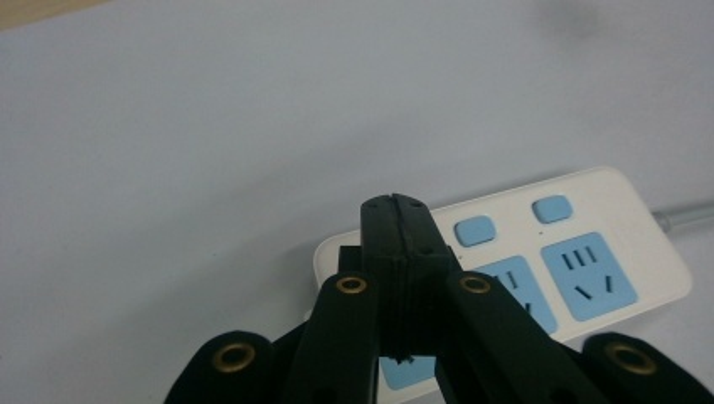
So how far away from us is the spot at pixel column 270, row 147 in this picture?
around 21.1 centimetres

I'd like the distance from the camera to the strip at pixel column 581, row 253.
around 16.6 centimetres

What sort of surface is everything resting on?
A plain, pale grey-white surface.

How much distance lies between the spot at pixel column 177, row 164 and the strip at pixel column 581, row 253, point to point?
around 21.1 centimetres

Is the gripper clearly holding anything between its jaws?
No, the jaws look closed and empty.

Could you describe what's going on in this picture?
A black gripper with closed jaws is positioned over a white power strip with light blue sockets and switches. The strip lies on a plain pale surface, with its cable running off to the right. A bit of something light brown shows in the top left corner.

